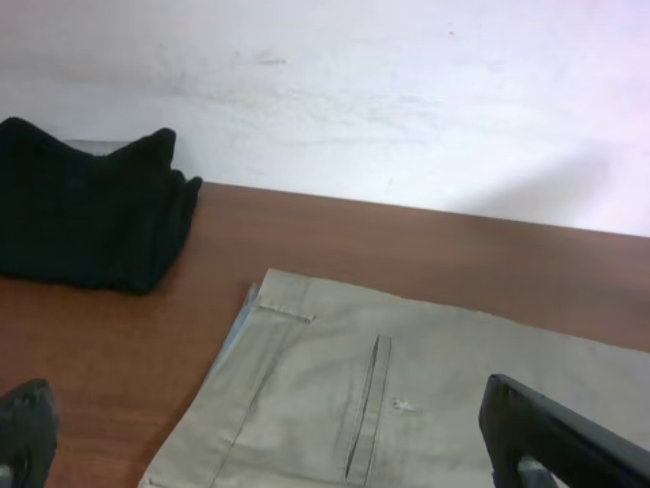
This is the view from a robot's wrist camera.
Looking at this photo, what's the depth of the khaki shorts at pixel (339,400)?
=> approx. 0.315m
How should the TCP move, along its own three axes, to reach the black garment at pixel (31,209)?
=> left 0.250m, then down 0.094m, then forward 0.352m
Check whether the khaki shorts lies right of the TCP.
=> yes
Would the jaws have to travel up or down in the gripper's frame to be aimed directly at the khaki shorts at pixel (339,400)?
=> down
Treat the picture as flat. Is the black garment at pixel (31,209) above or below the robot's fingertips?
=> above
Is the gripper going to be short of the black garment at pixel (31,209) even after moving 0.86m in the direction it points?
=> no
